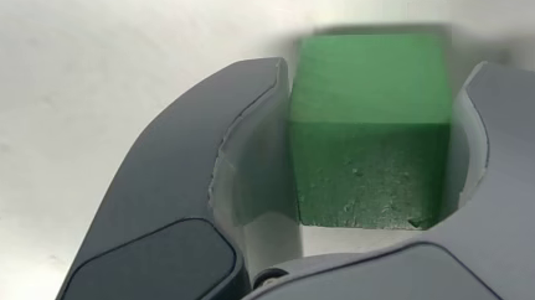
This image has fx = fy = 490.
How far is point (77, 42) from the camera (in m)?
0.185
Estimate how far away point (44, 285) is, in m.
0.307
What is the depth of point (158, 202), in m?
0.079
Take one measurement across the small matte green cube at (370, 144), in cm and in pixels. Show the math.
Real size ≈ 5.4 cm
Edge pixels: (370, 35), (370, 227)
Size in pixels = 227 - 35 = 192 px
